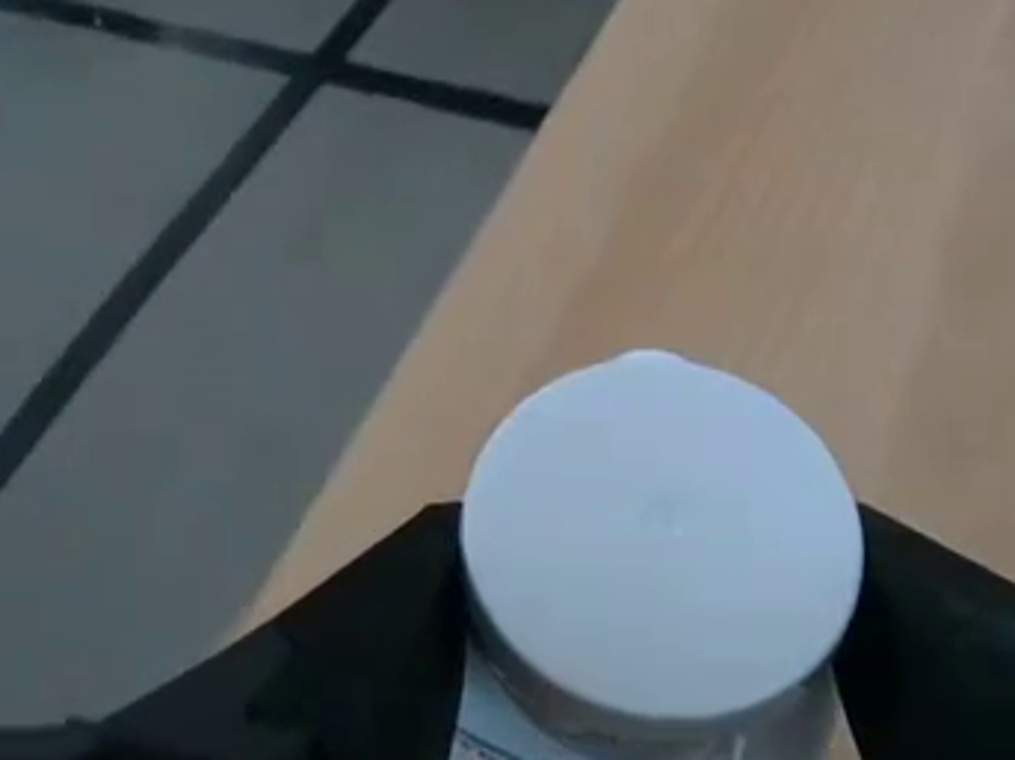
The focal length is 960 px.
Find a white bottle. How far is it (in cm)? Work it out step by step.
Position in the image: (664, 548)
Edge pixels: (470, 582), (830, 650)
Apparent span = √((830 - 470)² + (650 - 582)²) = 366 px
True span ≈ 3.3 cm
Distance from the camera = focal length · true span / apparent span = 960 · 3.3 / 366 = 8.7 cm
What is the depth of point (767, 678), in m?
0.085
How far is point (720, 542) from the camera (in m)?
0.090
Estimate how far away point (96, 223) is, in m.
1.736
